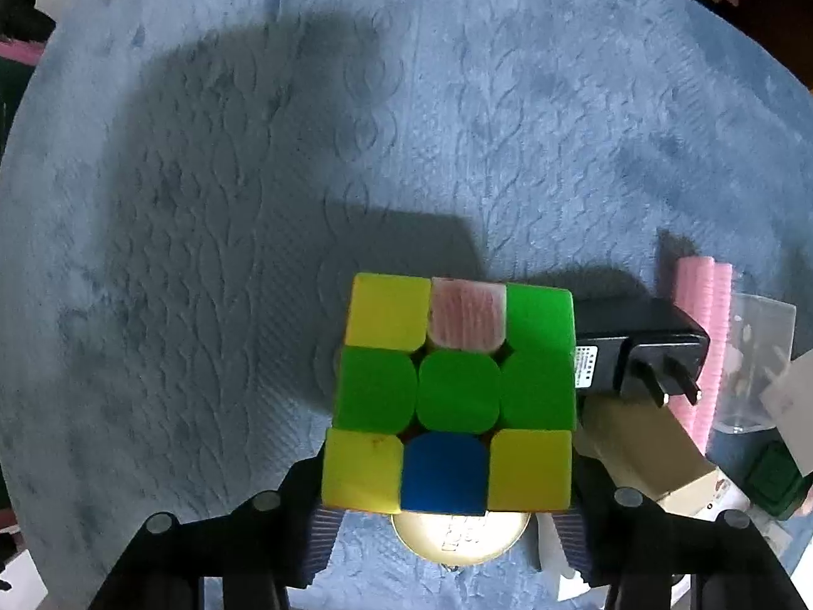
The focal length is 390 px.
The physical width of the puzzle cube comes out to 52 millimeters.
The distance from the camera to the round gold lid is 127 millimeters.
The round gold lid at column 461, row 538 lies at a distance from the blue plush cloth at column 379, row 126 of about 152 millimeters.
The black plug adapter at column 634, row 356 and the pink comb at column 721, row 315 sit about 57 millimeters from each other.
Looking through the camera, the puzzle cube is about 81 millimeters away.
